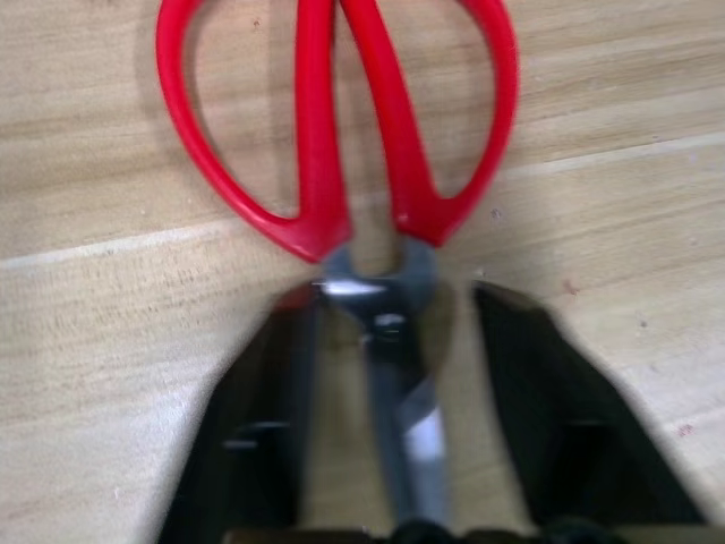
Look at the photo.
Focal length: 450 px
Check whether the distance from the camera to point x=66, y=523 is below 60 millimetres. Answer yes or no. no
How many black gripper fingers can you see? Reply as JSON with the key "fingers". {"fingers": 2}
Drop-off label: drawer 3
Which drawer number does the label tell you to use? Drawer 3
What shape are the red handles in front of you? Rounded, teardrop-like loops
Point x=366, y=78 is how far from the camera (mm)? From the lens, point x=366, y=78 is about 115 millimetres away.
I want to know how far point x=158, y=358 is from the camera. I need it in mm. From the lens, point x=158, y=358 is about 104 millimetres away.
Tell me if the red-handled scissors at x=318, y=149 is nearer to the camera than 200 millimetres. Answer yes or no. yes
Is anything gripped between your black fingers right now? No, they look open
